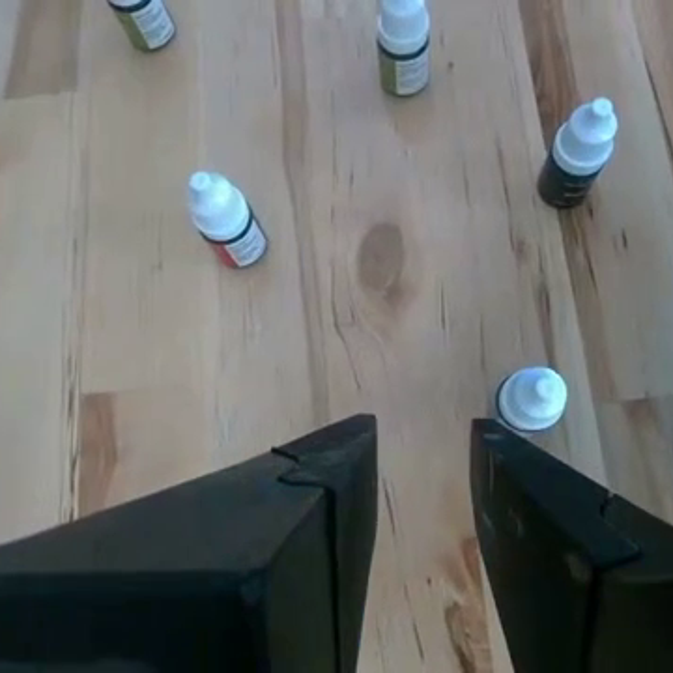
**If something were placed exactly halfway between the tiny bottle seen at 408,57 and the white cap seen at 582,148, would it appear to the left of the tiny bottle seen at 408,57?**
no

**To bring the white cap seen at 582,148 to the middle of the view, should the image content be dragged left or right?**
left

